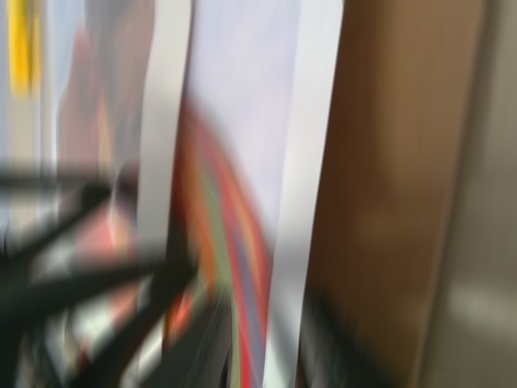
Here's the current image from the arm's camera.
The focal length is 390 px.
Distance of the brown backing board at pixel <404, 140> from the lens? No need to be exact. 3 inches.
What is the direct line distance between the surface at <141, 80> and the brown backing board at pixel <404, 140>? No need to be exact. 5 inches.
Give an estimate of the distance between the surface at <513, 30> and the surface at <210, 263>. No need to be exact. 4 inches.
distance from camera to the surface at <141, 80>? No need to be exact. 7 inches.
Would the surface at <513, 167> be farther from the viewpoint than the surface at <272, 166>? No.
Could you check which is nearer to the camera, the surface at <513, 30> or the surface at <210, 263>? The surface at <513, 30>.
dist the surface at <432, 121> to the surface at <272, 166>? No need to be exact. 2 inches.
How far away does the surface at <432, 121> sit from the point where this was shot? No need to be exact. 3 inches.
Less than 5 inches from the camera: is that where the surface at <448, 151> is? Yes.
